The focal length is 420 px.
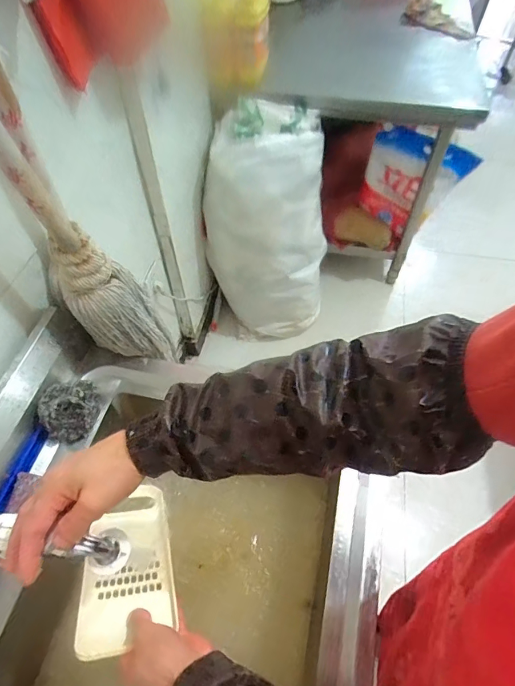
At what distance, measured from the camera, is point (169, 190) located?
128.1cm

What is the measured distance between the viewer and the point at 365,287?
1866mm

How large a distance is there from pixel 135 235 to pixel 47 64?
1.477 ft

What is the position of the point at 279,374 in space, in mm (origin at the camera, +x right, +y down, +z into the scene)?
(18, 25, 345)

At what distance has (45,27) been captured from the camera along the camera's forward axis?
23.38 inches

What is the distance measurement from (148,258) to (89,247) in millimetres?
551

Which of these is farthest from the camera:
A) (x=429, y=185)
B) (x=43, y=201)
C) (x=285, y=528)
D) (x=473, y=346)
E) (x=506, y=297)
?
(x=506, y=297)

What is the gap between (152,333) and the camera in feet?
2.514

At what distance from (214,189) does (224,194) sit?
0.073 metres

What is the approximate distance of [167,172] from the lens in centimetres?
124.5

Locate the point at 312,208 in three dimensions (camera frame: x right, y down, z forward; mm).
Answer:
(171, -424, 1331)

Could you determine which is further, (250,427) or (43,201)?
(43,201)

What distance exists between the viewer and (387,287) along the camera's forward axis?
1.859 m

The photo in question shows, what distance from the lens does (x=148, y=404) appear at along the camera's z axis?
763mm

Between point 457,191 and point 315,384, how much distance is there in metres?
1.737

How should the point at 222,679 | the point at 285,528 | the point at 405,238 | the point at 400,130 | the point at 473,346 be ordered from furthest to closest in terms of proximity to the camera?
the point at 405,238 > the point at 400,130 > the point at 285,528 > the point at 222,679 > the point at 473,346

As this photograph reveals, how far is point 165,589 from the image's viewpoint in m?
0.497

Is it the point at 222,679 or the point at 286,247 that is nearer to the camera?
the point at 222,679

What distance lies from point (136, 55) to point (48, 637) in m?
1.050

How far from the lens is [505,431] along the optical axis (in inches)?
10.98

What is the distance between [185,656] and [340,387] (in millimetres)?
281

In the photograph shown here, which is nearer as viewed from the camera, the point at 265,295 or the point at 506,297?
the point at 265,295

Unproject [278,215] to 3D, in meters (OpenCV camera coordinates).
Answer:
(0.064, -0.381, 1.263)
